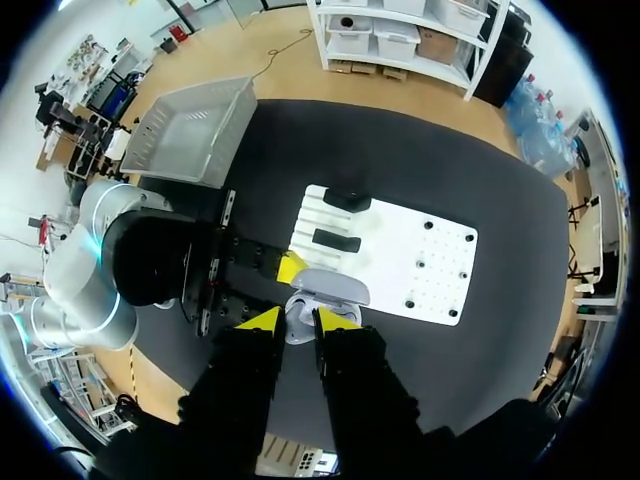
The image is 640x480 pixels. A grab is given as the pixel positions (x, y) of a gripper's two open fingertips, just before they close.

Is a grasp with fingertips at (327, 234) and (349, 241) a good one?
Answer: No

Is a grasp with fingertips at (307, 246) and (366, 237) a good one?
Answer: No

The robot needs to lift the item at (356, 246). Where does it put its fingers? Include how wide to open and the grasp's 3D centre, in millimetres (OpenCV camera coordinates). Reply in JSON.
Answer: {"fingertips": [[311, 227], [363, 257]], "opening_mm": 86, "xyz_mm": [43, 13, 300]}

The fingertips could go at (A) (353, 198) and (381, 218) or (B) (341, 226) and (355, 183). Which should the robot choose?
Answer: B

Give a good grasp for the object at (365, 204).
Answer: [[343, 219], [350, 189]]

